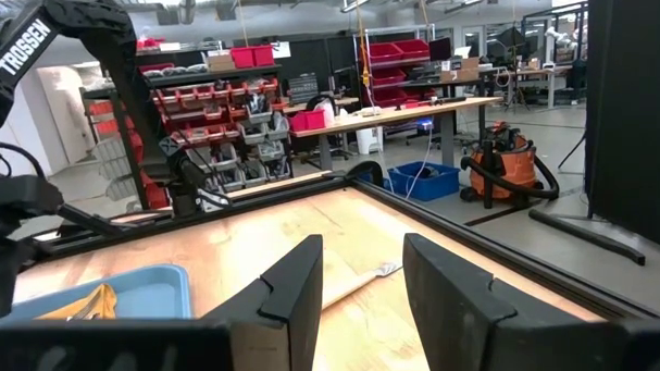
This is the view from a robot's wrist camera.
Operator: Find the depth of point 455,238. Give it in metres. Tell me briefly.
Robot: 0.52 meters.
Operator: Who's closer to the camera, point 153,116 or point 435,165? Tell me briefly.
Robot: point 153,116
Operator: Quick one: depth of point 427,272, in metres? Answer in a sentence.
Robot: The camera is 0.08 meters from point 427,272.
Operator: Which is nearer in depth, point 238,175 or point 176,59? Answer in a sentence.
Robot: Point 238,175 is in front.
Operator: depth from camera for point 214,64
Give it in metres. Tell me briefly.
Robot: Close to 2.22 meters.
